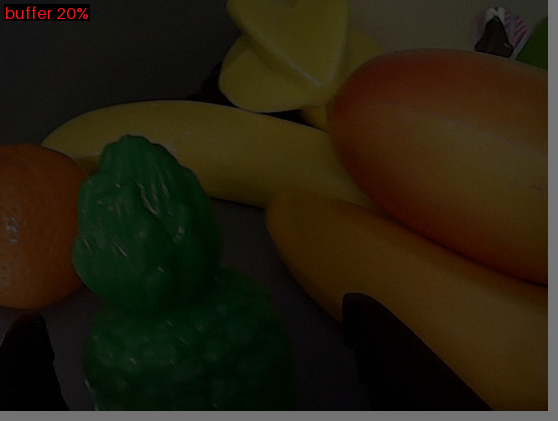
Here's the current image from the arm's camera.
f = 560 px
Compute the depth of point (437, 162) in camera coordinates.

5.1 inches

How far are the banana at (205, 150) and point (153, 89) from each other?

3.0 inches

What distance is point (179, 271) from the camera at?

3.6 inches

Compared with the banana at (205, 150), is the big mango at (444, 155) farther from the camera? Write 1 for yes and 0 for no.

0

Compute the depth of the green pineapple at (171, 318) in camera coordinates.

3.7 inches

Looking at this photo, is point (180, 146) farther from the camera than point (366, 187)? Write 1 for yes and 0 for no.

1

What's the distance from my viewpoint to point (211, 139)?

7.7 inches

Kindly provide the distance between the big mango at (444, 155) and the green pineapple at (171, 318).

2.8 inches

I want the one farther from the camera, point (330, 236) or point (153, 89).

point (153, 89)

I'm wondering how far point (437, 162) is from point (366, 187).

1.0 inches

